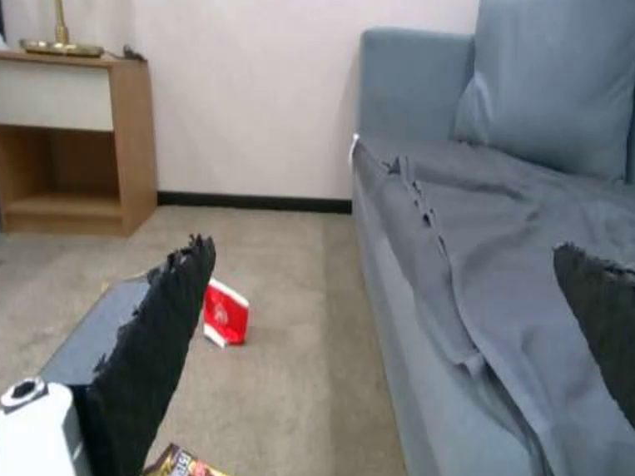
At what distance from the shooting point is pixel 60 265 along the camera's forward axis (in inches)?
49.93

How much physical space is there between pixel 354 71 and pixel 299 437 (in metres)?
1.233

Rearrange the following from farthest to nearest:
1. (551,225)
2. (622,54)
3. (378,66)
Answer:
(378,66) > (622,54) > (551,225)

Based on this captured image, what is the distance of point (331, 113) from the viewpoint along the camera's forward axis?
1.709 metres

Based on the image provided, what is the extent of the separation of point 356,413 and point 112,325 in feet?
2.508

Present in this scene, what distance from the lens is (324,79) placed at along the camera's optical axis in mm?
1679

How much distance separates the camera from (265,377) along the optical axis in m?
0.878

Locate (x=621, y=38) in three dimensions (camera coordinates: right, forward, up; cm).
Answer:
(73.2, 93.1, 36.0)

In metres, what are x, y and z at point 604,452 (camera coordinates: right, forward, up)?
(0.205, 0.270, -0.115)

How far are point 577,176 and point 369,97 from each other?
77.9 cm

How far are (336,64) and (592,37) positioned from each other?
93.4 centimetres

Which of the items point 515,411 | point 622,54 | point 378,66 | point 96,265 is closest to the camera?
point 515,411

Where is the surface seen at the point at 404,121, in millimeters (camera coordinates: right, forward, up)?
(337, 1539, 332)

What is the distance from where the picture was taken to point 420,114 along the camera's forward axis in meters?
1.530

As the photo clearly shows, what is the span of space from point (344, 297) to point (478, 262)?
70.0 centimetres

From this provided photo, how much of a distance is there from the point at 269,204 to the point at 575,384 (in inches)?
60.91

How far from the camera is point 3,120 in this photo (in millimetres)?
1363

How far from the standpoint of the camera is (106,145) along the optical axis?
5.513 ft

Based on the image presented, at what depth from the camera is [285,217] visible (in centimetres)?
172.0

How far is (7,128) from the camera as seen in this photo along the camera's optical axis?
4.712 ft

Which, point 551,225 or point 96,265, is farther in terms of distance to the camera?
point 96,265

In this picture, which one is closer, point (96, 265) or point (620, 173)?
point (620, 173)

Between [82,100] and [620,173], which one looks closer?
[620,173]
